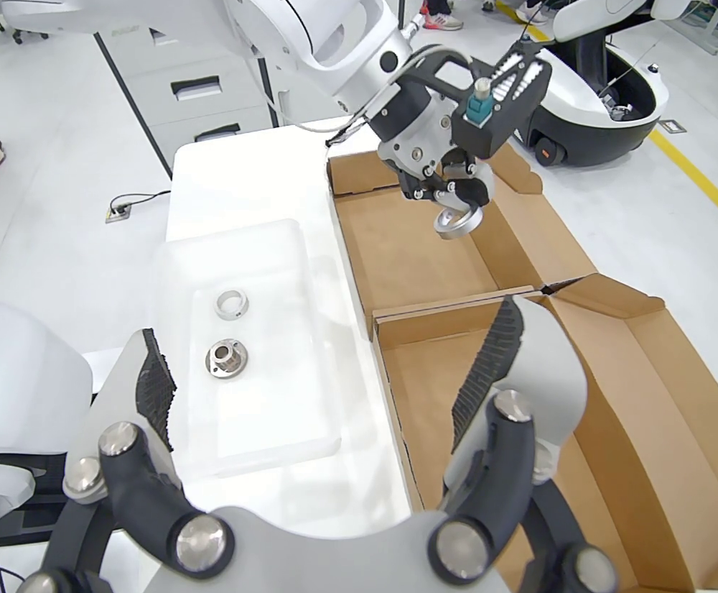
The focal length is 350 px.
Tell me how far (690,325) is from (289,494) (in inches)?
61.19

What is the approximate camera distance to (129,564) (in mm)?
336

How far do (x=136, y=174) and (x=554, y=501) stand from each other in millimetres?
2140

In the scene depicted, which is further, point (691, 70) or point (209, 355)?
point (691, 70)

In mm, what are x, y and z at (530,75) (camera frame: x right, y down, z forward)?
(113, -146, 234)

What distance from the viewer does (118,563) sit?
0.34 meters

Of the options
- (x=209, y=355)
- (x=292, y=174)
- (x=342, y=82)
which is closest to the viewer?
(x=342, y=82)

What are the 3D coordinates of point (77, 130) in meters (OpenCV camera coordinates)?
(-1.697, -1.001, 1.951)

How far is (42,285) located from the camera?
1.35 meters

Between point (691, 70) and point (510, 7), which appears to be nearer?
point (691, 70)

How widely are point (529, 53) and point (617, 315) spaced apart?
43.2 cm

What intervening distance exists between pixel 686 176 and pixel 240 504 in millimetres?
2303

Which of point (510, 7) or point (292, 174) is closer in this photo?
point (292, 174)

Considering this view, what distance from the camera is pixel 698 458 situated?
404 millimetres

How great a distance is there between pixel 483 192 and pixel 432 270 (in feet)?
0.60

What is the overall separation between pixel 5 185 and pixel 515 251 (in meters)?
2.53

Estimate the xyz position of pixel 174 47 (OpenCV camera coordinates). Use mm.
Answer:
(-459, -615, 823)

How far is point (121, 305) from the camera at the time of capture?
1.30 metres

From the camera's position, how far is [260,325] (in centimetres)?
48.4

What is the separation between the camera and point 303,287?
519 mm

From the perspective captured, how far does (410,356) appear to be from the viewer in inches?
17.90

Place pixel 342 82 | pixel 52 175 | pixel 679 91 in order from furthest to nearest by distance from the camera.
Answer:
1. pixel 679 91
2. pixel 52 175
3. pixel 342 82

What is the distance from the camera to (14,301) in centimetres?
130.5
